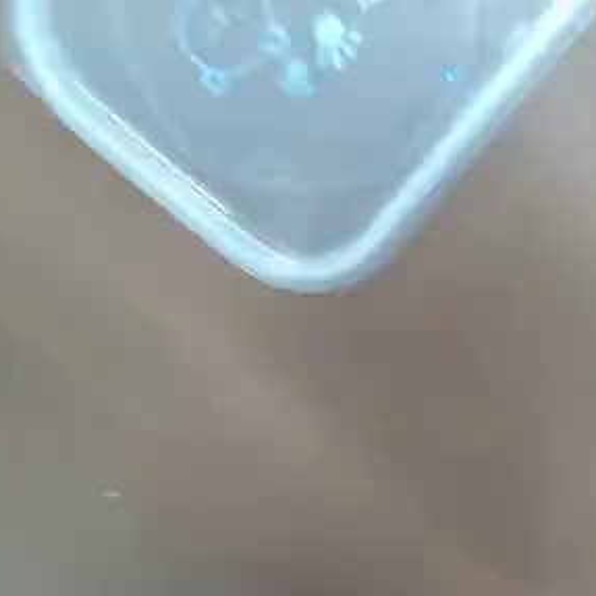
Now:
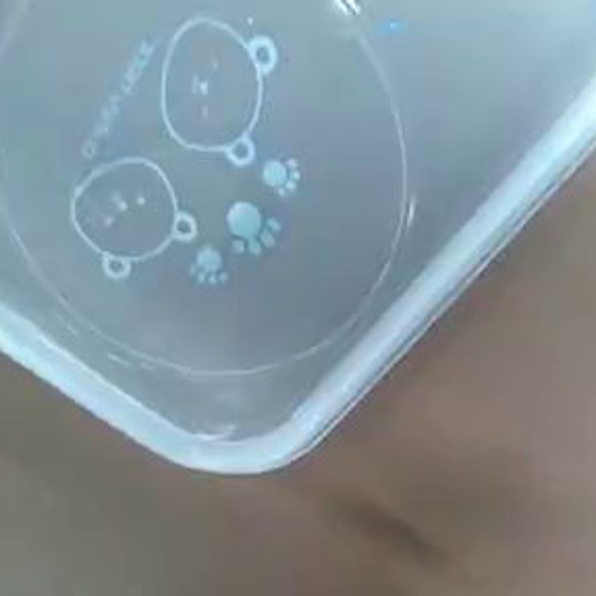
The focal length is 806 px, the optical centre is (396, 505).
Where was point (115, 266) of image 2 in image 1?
[214, 80]
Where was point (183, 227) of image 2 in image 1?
[275, 39]
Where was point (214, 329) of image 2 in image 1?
[294, 143]
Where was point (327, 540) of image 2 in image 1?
[380, 367]
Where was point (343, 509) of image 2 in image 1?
[398, 334]
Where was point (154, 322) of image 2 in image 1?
[241, 136]
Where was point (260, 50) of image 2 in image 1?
out of view
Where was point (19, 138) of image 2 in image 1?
out of view
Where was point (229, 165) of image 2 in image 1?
out of view
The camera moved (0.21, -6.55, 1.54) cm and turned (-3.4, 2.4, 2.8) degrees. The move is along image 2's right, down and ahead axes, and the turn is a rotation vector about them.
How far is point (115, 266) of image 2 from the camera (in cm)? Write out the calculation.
Same point in image 1: (214, 80)
Lens distortion: small
Corrected for the turn = (214, 80) rotated by (3.4, -2.4, -2.8) degrees = (148, 22)
Disparity in y = 22 - 266 = -244 px
Pixels from centre = 22 - 505 = -483 px
Depth = (focal length * move down - pixels from centre * move ahead) / disparity = (806 * (-6.55) - (-483) * 1.54) / (-244) = (-5279.3 - (-743.82)) / (-244) = -4535.48 / (-244) = 18.6 cm
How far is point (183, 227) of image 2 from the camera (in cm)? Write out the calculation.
Same point in image 1: (275, 39)
Lens distortion: small
Corrected for the turn = (275, 39) rotated by (3.4, -2.4, -2.8) degrees = (210, -24)
Disparity in y = -24 - 227 = -251 px
Pixels from centre = -24 - 505 = -529 px
Depth = (focal length * move down - pixels from centre * move ahead) / disparity = (806 * (-6.55) - (-529) * 1.54) / (-251) = (-5279.3 - (-814.66)) / (-251) = -4464.64 / (-251) = 17.8 cm
